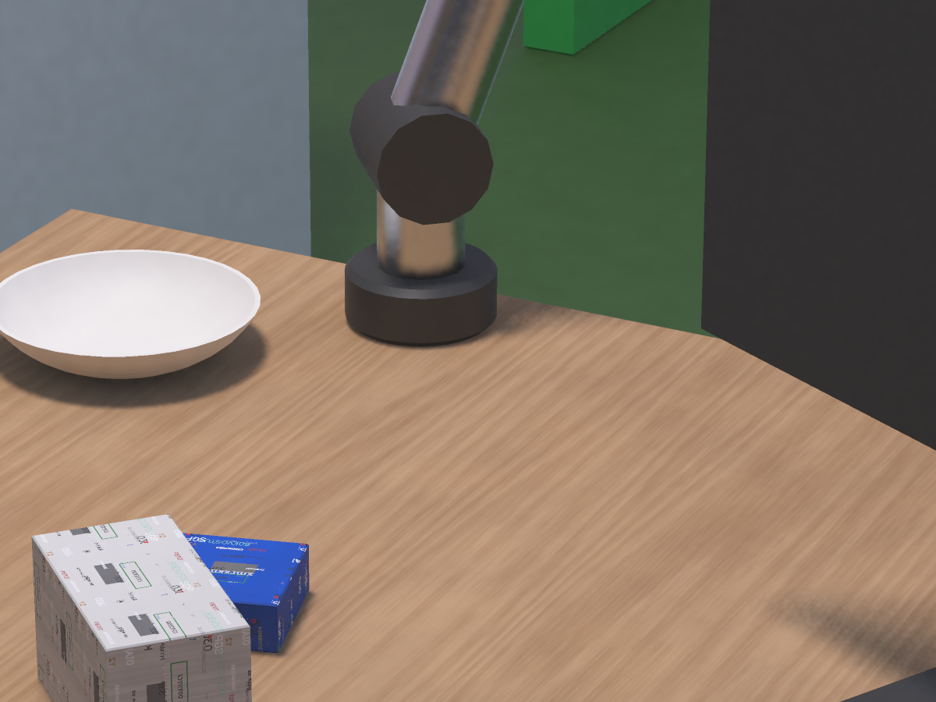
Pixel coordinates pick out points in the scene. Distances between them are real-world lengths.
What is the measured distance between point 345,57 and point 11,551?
2701mm

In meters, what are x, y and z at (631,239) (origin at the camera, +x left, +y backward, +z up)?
(-0.167, -4.299, 0.115)

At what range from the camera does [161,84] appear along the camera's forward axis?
3.59m

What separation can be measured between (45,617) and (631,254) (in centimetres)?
232.2

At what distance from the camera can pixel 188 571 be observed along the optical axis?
6.388 feet

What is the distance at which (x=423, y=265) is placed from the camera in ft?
7.78

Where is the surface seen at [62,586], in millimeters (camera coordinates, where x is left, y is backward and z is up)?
(187, -1938, -108)

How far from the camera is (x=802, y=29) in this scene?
1920 millimetres

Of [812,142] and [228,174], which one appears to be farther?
[228,174]

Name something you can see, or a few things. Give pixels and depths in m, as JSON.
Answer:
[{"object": "box", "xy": [135, 618], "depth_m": 1.904}]

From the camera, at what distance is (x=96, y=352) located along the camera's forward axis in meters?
2.36

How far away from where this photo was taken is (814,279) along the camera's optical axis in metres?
1.96

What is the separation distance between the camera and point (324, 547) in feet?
7.02

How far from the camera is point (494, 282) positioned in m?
2.39

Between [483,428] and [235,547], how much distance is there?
9.31 inches

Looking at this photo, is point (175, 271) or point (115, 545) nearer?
point (115, 545)

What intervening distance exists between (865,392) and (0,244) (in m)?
1.56
